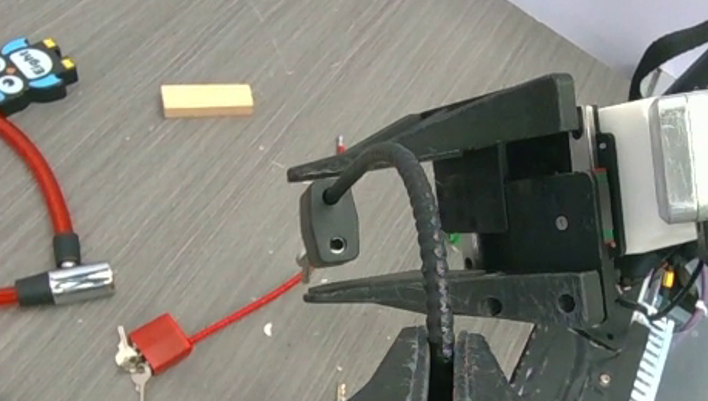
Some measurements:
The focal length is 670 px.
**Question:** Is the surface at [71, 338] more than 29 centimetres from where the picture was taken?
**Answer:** yep

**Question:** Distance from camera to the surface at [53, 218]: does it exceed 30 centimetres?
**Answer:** yep

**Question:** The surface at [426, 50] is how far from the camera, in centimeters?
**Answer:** 73.3

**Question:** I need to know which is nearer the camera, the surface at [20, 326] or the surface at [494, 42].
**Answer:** surface at [20, 326]

